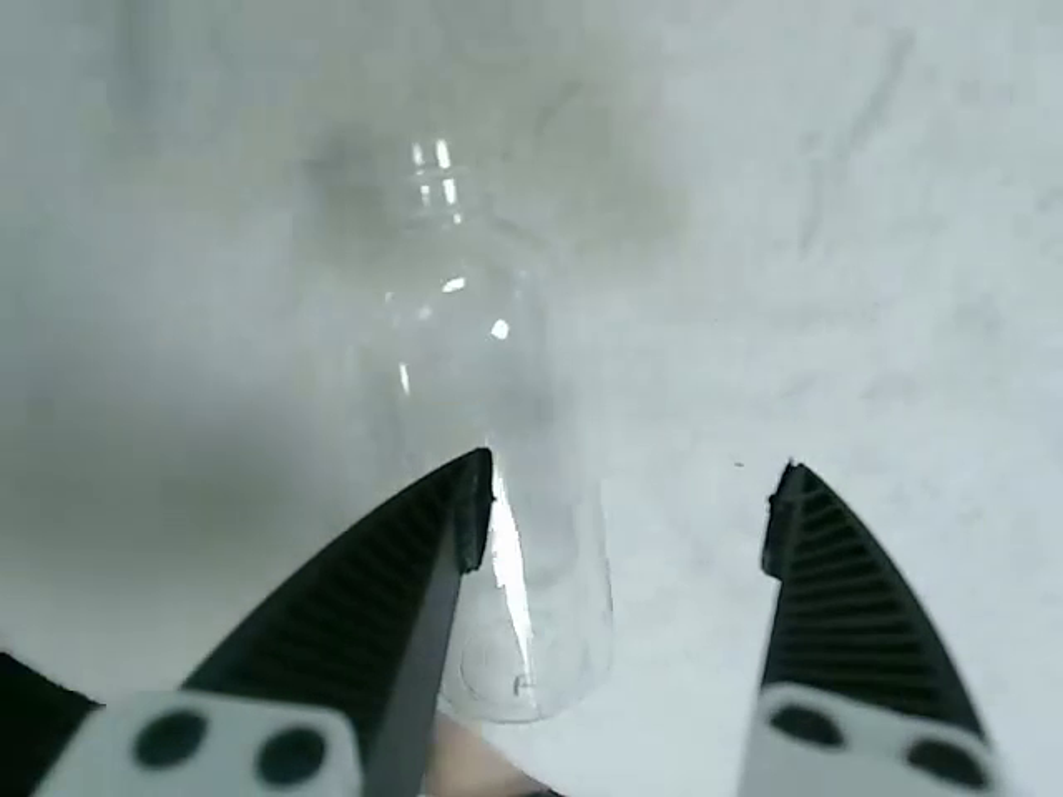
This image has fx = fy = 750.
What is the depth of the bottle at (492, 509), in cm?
18.4
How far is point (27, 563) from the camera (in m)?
0.18
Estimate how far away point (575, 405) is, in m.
0.17
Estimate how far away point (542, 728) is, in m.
0.20
